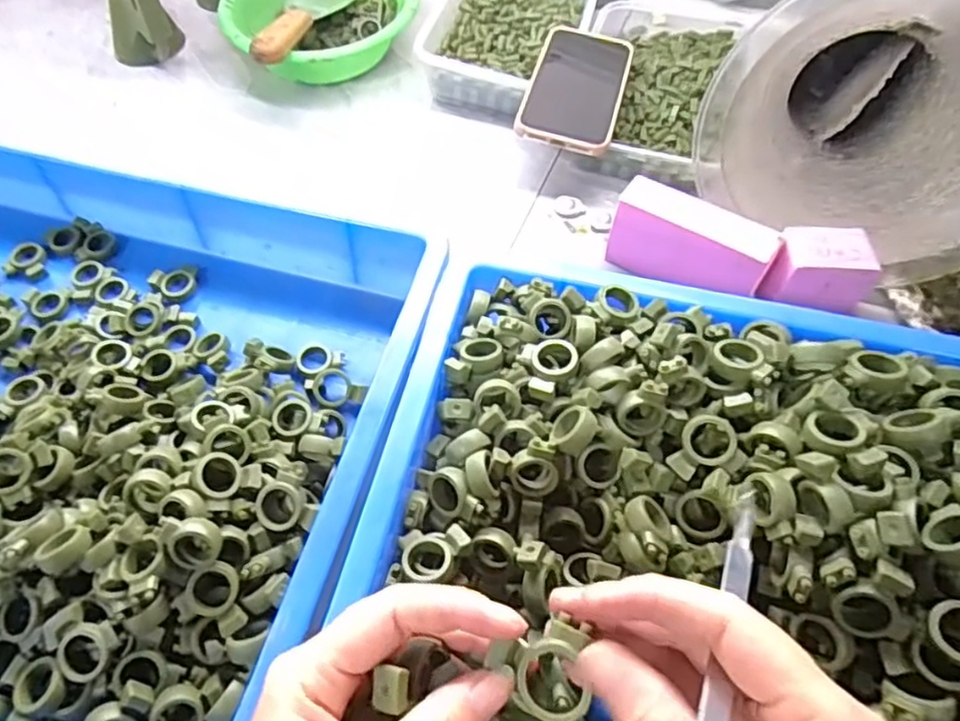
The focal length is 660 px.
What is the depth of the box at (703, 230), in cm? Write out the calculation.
Edge pixels: (613, 216), (765, 275)
True size across the view: about 12.1 cm
Apparent size = sqrt((765 - 613)^2 + (275 - 216)^2) = 163 px
Distance from the camera = focal length * true size / apparent size = 660 * 12.1 / 163 = 49.0 cm
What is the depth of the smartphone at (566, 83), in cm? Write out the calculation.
Edge pixels: (591, 33), (559, 146)
True size across the view: about 10.5 cm
Apparent size = sqrt((591 - 559)^2 + (146 - 33)^2) = 117 px
Distance from the camera = focal length * true size / apparent size = 660 * 10.5 / 117 = 59.2 cm
